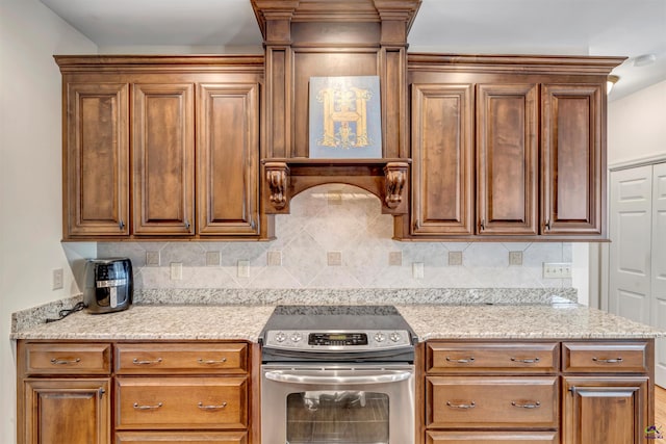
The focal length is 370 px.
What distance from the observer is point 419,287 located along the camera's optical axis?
2.45 m

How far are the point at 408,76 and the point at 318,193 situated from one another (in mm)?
893

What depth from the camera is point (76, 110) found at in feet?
7.01

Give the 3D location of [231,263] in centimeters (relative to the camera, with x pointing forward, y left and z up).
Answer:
(246, 67, -27)

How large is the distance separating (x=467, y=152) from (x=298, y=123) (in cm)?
99

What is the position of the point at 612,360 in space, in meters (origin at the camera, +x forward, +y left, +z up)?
(1.82, -1.37, -0.68)

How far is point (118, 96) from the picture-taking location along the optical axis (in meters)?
2.14

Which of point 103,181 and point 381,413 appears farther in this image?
point 103,181

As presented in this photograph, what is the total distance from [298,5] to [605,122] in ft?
6.14

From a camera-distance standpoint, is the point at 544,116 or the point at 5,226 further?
the point at 544,116

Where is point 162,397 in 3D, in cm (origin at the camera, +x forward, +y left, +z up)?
(180, 82, -85)

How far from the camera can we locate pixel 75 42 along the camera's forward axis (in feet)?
7.50

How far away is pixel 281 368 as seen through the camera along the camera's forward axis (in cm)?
176

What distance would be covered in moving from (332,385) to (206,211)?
1.17 metres

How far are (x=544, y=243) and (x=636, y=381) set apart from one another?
3.01ft

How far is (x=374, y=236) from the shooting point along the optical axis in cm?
245

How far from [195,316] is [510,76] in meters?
2.28

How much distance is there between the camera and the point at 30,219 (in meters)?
1.93

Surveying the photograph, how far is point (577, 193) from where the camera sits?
7.08ft

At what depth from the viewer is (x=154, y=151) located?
7.02 ft
